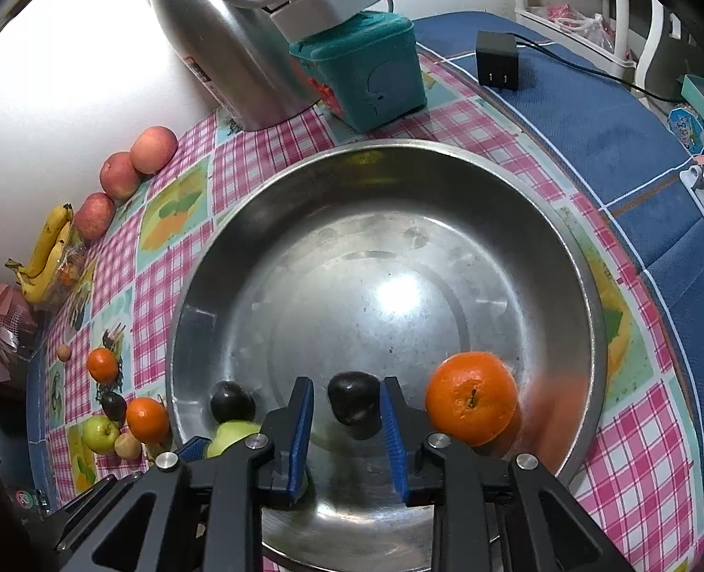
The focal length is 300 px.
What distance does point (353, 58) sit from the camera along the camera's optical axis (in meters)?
0.155

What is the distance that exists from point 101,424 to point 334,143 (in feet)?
1.066

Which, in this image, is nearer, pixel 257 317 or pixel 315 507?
pixel 315 507

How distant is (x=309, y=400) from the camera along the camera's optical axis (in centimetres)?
9.9

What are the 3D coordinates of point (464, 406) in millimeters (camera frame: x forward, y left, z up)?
(99, -43, -44)

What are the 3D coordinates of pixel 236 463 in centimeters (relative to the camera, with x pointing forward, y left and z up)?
(6.1, 3.0, -4.5)

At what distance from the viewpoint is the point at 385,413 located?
9.7cm

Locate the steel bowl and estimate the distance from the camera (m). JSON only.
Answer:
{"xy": [296, 181], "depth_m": 0.180}

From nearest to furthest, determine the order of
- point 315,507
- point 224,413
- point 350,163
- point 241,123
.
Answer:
point 315,507, point 224,413, point 350,163, point 241,123

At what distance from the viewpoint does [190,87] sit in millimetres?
316

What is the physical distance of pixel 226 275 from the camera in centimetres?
18.5

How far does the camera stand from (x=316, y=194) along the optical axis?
7.28 inches

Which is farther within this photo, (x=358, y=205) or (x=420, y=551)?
(x=358, y=205)

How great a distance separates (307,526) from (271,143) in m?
0.304

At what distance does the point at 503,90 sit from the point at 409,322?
8.97 inches

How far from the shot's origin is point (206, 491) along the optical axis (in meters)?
0.057

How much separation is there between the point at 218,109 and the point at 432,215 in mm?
381

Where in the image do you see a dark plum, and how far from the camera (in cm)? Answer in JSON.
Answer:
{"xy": [353, 403], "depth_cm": 12.7}

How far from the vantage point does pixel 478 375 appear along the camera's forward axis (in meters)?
0.102
